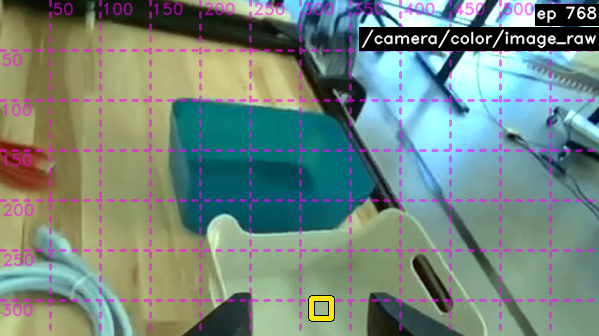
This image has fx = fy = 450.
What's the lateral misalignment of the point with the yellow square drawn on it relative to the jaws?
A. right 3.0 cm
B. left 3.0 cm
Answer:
A
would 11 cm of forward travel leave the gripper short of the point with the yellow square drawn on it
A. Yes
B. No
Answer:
A
